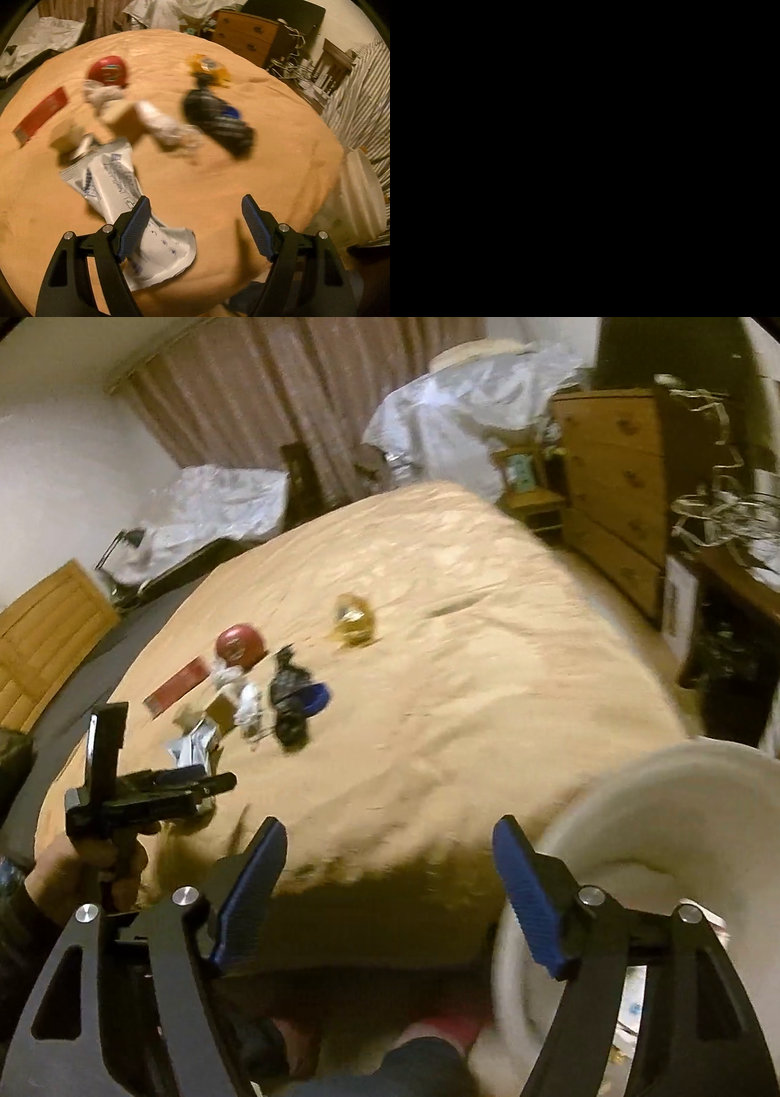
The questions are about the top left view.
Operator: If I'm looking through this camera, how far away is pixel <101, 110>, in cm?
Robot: 15.8 cm
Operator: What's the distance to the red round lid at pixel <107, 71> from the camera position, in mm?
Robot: 167 mm
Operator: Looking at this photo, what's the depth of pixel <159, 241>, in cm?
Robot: 9.3 cm
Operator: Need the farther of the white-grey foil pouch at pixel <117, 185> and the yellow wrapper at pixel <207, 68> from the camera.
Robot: the yellow wrapper
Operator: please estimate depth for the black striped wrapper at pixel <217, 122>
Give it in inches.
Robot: 6.5 in
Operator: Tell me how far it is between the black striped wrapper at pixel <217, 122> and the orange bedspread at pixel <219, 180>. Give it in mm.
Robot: 66 mm
